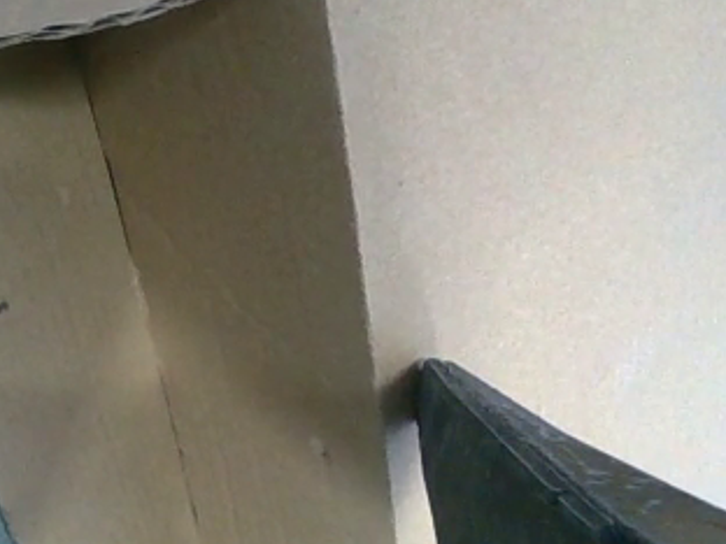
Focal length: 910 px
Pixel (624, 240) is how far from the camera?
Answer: It's 19.1 centimeters away.
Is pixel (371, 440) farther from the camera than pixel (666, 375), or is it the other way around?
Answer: The farther one is pixel (666, 375).
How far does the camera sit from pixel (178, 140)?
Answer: 13.6 centimeters.
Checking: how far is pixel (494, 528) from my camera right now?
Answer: 11.6 centimeters, roughly.
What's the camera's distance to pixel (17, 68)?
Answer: Roughly 12.7 centimeters from the viewpoint.
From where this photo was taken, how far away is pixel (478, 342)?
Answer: The depth is 15.8 centimeters.
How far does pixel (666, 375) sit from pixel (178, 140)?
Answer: It comes to 14.1 centimeters.
